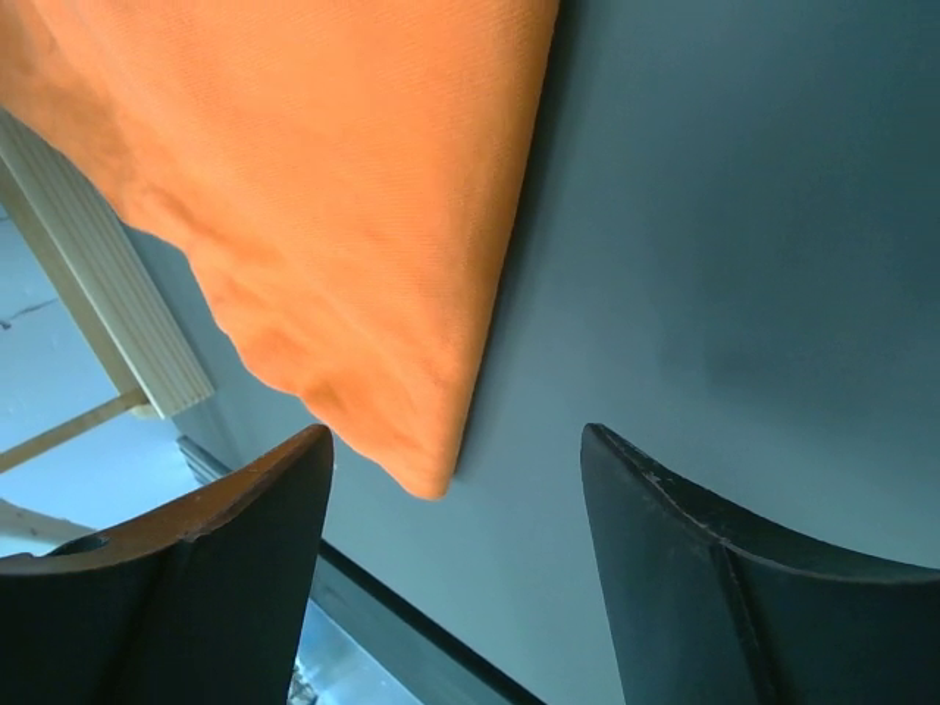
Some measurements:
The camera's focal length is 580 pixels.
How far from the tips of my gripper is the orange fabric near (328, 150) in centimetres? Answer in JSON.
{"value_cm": 9.7}
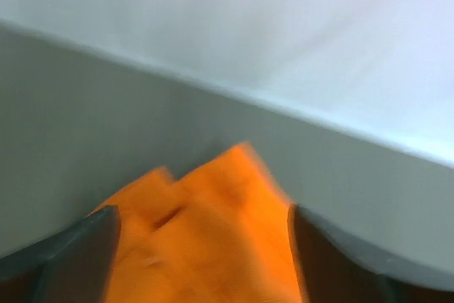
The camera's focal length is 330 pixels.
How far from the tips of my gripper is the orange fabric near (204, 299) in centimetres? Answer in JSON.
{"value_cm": 4.7}
